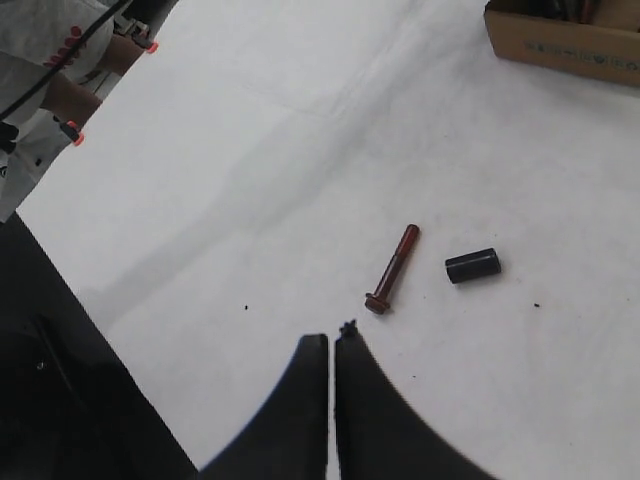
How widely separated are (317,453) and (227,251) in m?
0.421

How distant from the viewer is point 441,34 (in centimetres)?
46.6

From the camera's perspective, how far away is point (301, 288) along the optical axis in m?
0.422

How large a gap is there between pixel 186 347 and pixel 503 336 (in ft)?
0.925

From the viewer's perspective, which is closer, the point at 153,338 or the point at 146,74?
the point at 153,338

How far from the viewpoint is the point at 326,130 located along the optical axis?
48.8 cm

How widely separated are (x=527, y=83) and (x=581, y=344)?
0.210 metres

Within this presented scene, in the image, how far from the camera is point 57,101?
1.453 metres

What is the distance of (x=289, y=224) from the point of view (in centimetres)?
45.9

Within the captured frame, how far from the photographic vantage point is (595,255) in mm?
321

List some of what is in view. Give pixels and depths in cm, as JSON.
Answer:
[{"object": "loose bolt", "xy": [392, 268], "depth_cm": 38.0}]

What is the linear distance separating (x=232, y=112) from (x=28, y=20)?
0.925 meters

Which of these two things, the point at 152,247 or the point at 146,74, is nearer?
the point at 152,247

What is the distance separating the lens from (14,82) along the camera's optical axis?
130.2 cm

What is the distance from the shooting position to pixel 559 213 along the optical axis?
0.343 m

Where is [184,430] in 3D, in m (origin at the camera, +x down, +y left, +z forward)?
(0.179, 0.120, 0.420)

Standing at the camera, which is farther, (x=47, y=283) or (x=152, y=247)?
(x=47, y=283)

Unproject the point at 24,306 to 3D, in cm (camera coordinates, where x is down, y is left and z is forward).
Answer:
(10.8, 37.2, 61.4)
